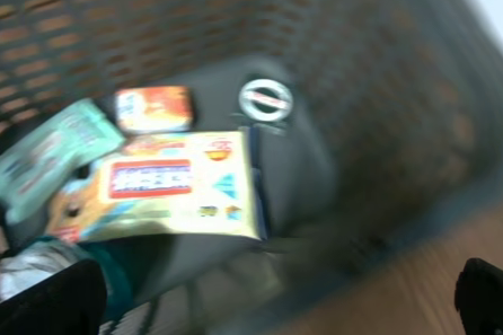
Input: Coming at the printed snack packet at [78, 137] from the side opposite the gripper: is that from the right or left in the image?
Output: Left
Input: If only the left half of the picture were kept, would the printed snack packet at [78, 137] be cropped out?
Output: No
